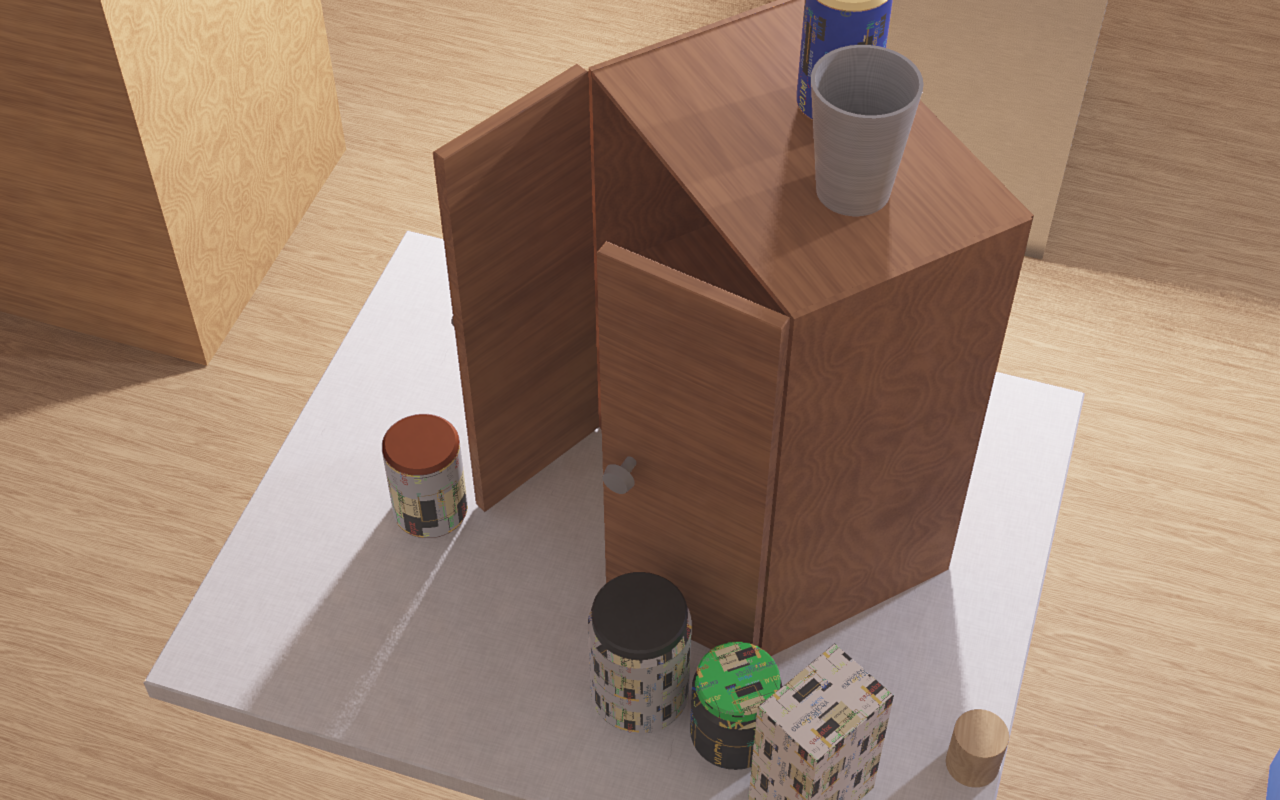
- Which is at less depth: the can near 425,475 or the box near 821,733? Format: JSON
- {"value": "box"}
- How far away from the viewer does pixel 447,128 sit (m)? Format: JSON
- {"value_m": 3.03}
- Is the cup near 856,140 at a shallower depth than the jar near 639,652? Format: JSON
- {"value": true}
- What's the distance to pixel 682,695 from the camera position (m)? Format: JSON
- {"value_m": 1.56}
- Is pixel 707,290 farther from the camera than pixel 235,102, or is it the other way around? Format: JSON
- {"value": "pixel 235,102"}
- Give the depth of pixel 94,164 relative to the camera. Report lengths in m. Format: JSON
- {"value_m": 2.40}
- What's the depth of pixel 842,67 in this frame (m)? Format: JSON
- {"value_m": 1.30}
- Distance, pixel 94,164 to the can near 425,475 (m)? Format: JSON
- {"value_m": 1.02}
